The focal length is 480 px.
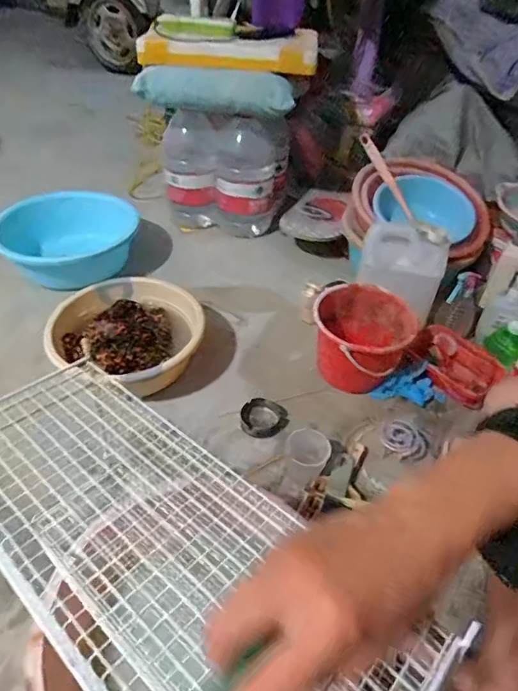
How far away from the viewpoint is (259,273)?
4.660 ft

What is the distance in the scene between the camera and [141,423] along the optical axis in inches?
16.19

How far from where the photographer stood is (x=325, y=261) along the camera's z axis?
1369 mm

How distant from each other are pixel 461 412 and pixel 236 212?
830mm

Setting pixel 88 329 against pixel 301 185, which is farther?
pixel 301 185

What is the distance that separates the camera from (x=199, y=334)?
1.021m

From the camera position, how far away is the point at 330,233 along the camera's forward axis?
4.540 ft

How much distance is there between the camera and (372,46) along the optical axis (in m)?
1.639

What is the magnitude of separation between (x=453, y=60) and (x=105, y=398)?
1597mm

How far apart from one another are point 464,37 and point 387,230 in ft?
2.475

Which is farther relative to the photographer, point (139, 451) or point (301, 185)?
point (301, 185)

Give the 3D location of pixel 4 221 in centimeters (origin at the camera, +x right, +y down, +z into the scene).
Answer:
(-62.6, -30.6, 119.4)

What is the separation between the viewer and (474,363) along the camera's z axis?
107.4cm

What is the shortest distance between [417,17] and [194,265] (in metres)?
0.962

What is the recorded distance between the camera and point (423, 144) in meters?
1.348

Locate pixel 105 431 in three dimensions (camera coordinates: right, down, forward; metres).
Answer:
(-0.127, 0.071, 0.400)

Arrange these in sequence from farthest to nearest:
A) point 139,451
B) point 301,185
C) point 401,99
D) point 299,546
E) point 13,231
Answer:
point 401,99 → point 301,185 → point 13,231 → point 139,451 → point 299,546

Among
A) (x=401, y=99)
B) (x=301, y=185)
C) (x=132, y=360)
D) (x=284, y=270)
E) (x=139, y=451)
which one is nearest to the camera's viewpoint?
(x=139, y=451)

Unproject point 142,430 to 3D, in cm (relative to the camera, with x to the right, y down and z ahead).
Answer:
(-9.7, 7.1, 40.4)

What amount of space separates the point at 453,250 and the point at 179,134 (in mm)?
820

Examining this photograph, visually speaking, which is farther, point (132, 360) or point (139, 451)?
point (132, 360)

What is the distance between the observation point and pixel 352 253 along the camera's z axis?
133.5 cm

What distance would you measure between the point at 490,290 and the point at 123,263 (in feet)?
3.247
